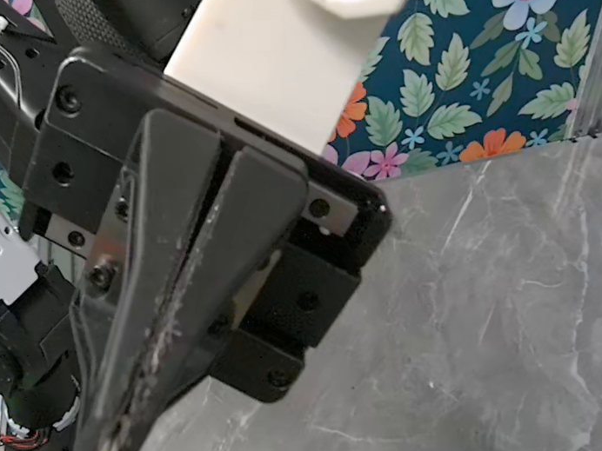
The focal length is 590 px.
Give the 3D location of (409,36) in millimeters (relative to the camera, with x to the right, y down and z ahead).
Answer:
(126, -224, 805)

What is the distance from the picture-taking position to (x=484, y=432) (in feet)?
1.726

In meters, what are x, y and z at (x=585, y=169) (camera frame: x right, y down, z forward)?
(0.339, -0.063, 0.836)

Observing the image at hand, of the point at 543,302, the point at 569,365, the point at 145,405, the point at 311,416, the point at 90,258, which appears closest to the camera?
the point at 145,405

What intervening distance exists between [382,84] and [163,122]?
2.346ft

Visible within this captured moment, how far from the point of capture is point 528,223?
74.7 cm

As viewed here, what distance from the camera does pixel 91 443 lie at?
102 mm

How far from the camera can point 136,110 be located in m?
0.150

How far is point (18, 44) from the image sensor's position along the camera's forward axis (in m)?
0.272

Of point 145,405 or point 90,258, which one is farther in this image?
point 90,258

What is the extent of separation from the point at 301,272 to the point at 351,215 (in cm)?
2.1

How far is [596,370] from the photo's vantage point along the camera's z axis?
58.3 cm

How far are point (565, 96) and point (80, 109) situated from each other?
2.969 feet

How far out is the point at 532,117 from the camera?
37.09 inches

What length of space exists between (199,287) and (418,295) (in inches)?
21.61

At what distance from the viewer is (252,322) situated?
0.184 metres

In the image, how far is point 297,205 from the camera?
0.488 feet

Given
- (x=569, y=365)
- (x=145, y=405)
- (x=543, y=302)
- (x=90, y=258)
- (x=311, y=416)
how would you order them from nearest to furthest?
(x=145, y=405)
(x=90, y=258)
(x=311, y=416)
(x=569, y=365)
(x=543, y=302)

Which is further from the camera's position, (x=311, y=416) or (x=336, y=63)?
(x=311, y=416)

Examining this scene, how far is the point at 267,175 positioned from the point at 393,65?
2.323 feet

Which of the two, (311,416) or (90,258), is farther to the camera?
(311,416)

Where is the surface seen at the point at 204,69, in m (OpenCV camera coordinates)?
(-0.027, -0.040, 0.161)

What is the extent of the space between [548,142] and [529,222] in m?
0.268
